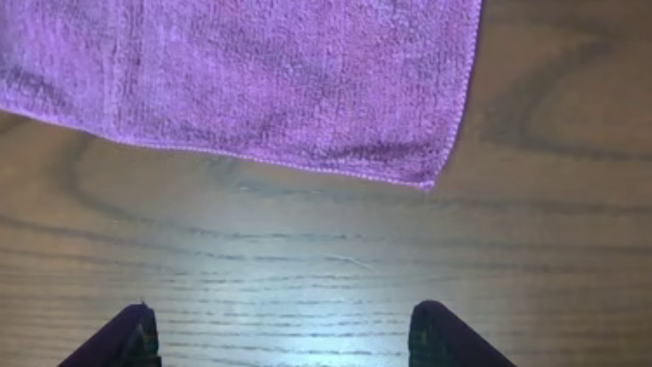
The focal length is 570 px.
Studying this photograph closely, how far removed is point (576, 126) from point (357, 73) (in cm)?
9.6

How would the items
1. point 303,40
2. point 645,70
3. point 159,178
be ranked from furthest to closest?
point 159,178, point 303,40, point 645,70

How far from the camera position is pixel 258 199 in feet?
0.928

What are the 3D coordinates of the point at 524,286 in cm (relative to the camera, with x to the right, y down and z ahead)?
(8.6, 4.4, 26.0)

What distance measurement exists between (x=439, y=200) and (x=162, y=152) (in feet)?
0.467

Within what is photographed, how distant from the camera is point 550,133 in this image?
0.248 m

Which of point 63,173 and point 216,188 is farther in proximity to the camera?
point 63,173

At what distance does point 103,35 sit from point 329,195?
0.148 meters

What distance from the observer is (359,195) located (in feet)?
0.888

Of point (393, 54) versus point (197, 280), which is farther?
point (197, 280)

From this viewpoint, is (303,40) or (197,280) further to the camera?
(197,280)

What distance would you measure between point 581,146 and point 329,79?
113 mm

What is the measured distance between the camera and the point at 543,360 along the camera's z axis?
262 millimetres

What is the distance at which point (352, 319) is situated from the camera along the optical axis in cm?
28.0

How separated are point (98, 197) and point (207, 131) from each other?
7.7 centimetres

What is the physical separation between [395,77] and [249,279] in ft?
0.407

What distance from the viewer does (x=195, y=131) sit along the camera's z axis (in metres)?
0.285

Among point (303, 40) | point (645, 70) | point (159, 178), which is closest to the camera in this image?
point (645, 70)

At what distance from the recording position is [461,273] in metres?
0.265

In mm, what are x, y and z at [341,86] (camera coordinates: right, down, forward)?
(7, -47, 267)

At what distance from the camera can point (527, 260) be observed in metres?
0.258

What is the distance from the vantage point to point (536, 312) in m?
0.260

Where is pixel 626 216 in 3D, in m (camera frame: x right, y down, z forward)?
(0.124, 0.013, 0.247)
